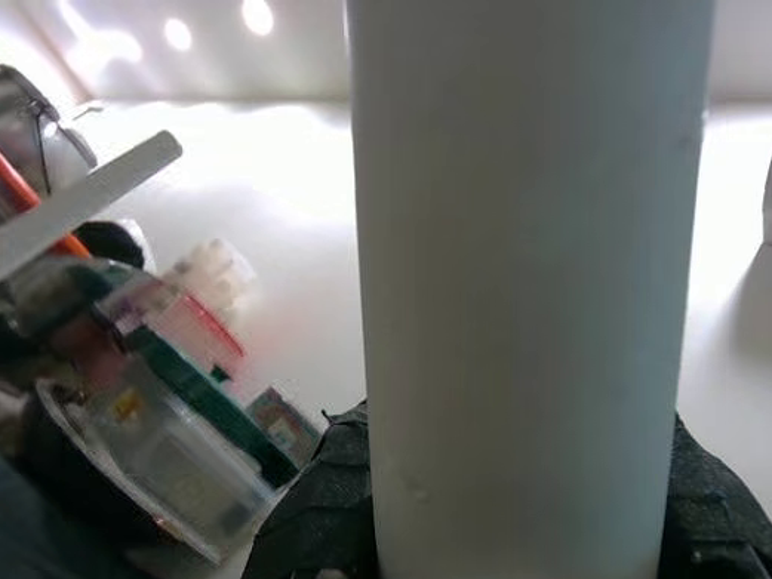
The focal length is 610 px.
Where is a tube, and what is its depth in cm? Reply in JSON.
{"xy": [523, 298], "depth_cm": 5.4}
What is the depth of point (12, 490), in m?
0.811
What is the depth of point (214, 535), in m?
1.038
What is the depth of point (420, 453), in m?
0.057
